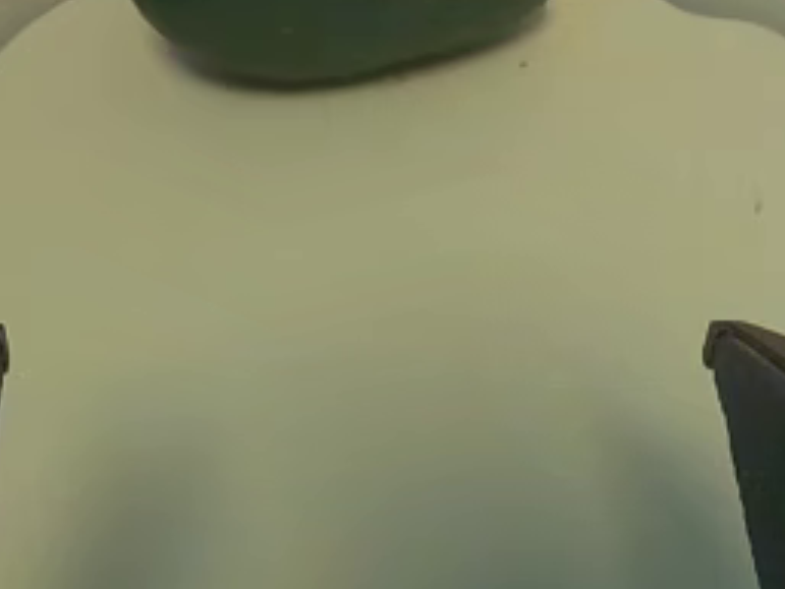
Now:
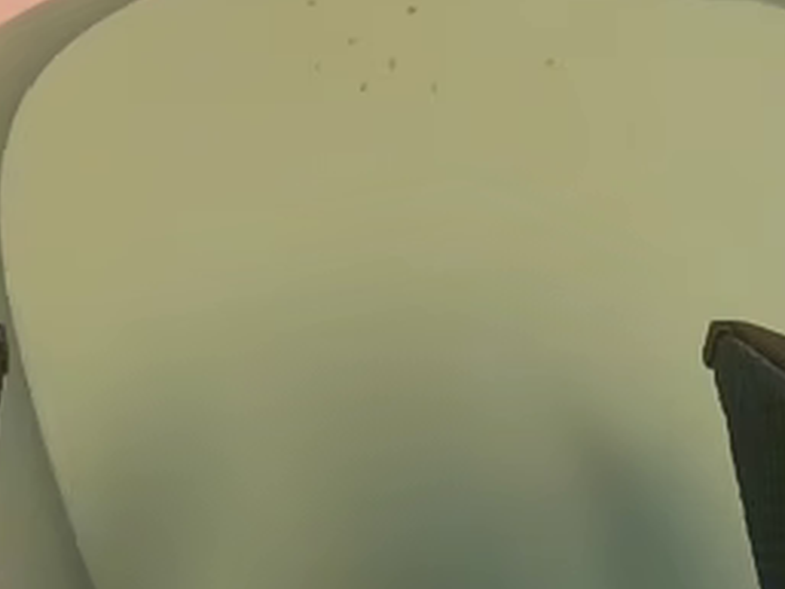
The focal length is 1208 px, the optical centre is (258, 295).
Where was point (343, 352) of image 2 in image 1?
[244, 331]
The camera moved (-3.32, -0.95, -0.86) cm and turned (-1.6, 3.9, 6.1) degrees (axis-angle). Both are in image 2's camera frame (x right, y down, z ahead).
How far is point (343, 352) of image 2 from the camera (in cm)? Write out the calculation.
Same point in image 1: (244, 331)
Lens distortion: small
Without the rotation = (244, 331) rotated by (1.6, -3.9, -6.1) degrees = (164, 303)
Disparity in x = 164 - 343 = -179 px
Pixels from centre = 164 - 258 = -94 px
Depth = (focal length * move right - pixels from centre * move ahead) / disparity = (1208 * (-3.32) - (-94) * (-0.86)) / (-179) = (-4010.56 - 80.84) / (-179) = -4091.4 / (-179) = 22.9 cm
